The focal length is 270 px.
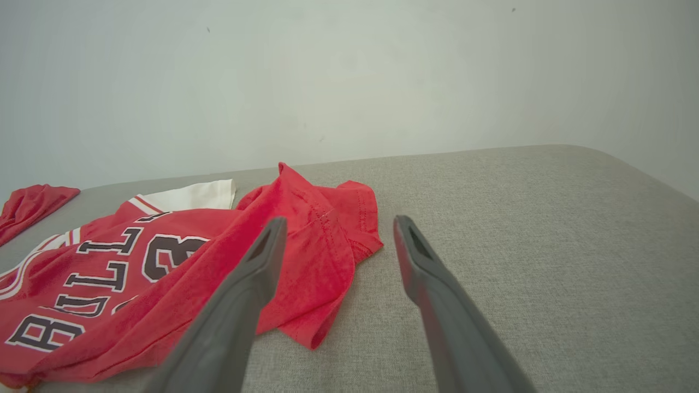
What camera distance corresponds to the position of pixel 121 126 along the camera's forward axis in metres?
0.634

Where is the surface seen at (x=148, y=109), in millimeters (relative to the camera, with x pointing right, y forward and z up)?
(-479, 608, 253)

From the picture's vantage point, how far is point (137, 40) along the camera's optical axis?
0.535 meters

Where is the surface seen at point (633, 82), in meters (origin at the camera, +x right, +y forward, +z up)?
(0.538, 0.481, 0.260)

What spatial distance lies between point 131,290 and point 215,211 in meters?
0.100

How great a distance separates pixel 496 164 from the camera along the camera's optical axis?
376 millimetres

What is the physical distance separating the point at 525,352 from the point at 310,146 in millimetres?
558

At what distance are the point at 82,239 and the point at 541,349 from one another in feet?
1.499

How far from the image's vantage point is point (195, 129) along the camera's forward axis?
62.3 cm

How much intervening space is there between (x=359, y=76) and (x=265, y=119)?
22.7cm

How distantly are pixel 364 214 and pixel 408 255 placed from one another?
0.554 feet

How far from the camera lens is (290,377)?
16.8cm

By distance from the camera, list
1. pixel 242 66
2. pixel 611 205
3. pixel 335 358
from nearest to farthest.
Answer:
pixel 335 358, pixel 611 205, pixel 242 66

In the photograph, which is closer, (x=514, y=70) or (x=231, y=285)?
(x=231, y=285)

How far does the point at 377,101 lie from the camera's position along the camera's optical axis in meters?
0.556

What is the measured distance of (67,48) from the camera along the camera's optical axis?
551mm

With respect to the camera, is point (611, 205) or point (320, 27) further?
point (320, 27)

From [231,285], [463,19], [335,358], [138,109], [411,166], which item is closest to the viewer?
[231,285]

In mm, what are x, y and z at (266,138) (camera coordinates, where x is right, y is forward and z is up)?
(-198, 618, 185)

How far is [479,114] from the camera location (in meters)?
0.548

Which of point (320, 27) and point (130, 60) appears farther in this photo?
point (130, 60)

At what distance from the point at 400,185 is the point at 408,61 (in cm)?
31.8

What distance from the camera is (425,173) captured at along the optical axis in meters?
0.365
